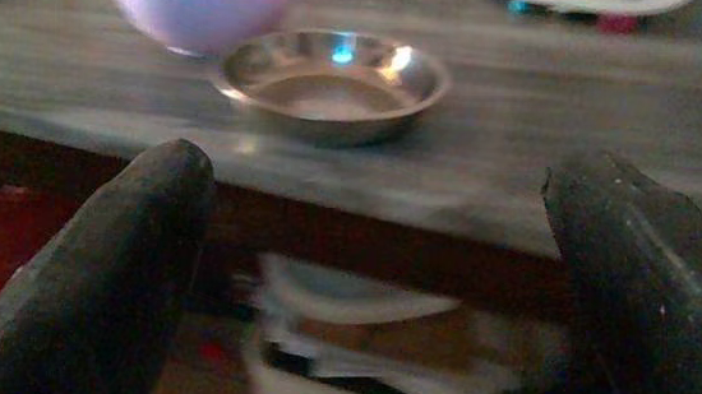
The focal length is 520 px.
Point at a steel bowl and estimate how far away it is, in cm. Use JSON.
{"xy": [331, 88], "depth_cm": 34.6}
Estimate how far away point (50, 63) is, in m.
0.39
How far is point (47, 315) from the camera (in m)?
0.06
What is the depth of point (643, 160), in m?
0.30
